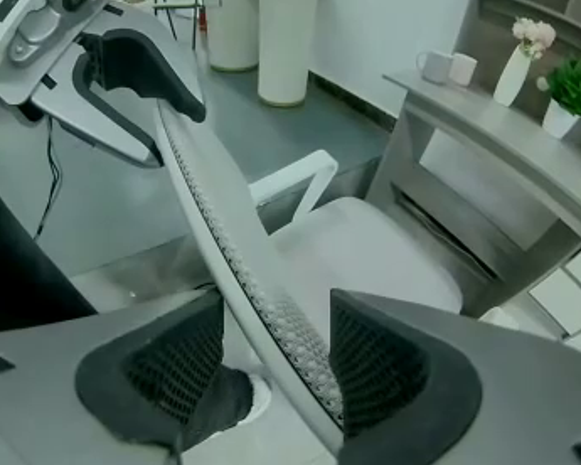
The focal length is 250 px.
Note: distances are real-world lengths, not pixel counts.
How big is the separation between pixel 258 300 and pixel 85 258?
0.846 metres

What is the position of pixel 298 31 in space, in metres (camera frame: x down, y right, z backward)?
(-0.978, 0.053, -0.995)

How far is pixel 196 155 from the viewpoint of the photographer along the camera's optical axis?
0.145 meters

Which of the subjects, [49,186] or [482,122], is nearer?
[482,122]

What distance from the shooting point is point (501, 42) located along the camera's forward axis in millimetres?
590

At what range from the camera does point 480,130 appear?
50.9 cm

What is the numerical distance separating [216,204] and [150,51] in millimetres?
131

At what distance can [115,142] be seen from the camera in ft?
0.428

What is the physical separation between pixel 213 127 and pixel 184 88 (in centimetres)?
112.5

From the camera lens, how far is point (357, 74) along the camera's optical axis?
120.7 cm

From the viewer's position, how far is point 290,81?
120.3 cm

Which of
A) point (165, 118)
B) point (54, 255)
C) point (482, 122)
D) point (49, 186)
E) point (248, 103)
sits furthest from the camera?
point (248, 103)

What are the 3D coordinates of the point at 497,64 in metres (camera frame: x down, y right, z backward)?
(-0.557, 0.775, -0.647)

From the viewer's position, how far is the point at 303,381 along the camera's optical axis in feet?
0.314

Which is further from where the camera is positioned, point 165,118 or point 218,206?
point 165,118

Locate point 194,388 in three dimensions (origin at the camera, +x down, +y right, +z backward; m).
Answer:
(0.059, -0.034, -0.088)

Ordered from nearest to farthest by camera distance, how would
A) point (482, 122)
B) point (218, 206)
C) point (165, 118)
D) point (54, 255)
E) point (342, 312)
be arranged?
point (342, 312) → point (218, 206) → point (165, 118) → point (482, 122) → point (54, 255)

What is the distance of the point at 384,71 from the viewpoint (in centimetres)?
106.6

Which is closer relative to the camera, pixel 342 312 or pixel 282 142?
pixel 342 312

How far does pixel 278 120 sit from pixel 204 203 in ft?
4.046

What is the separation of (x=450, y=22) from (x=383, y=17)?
0.349m

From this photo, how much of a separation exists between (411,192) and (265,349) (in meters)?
1.054

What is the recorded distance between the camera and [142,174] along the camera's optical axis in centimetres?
89.6
